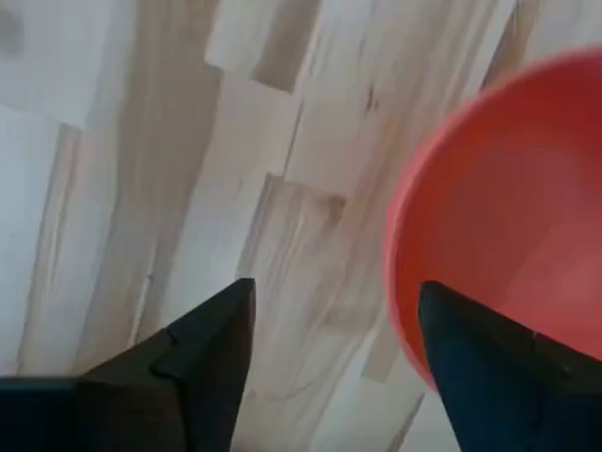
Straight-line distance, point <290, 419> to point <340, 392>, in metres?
0.037 metres
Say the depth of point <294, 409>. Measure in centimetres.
25.7 centimetres
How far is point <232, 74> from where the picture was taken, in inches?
7.9 inches
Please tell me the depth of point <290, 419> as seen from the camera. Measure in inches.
10.2 inches
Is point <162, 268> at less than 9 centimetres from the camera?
Nope
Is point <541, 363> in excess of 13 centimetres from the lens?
Nope
